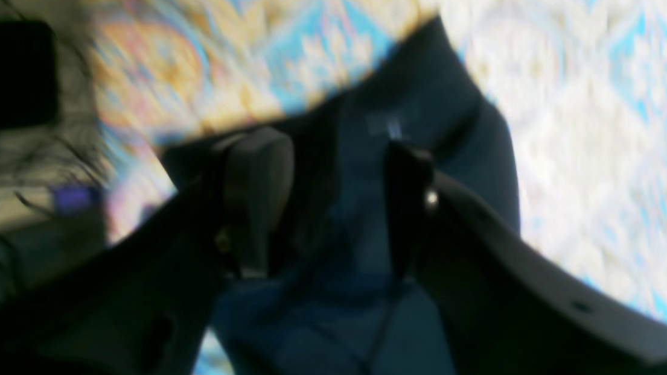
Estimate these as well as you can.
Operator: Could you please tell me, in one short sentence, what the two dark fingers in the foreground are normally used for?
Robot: They are normally used for gripping and picking up objects.
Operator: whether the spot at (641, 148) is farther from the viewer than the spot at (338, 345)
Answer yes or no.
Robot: Yes
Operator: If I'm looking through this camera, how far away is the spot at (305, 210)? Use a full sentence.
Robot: Seen from the camera, the spot at (305, 210) lies at a depth of 20.1 centimetres.
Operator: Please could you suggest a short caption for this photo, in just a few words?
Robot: Gripper above a crumpled dark cloth
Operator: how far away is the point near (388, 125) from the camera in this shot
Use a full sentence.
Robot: Along the camera's viewing axis, the point near (388, 125) is 20.7 centimetres out.
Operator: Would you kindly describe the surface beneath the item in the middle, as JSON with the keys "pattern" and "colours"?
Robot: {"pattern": "repeating decorative motifs", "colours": ["white", "orange", "blue"]}
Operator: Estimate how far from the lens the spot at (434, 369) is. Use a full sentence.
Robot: The depth of the spot at (434, 369) is 22.3 centimetres.
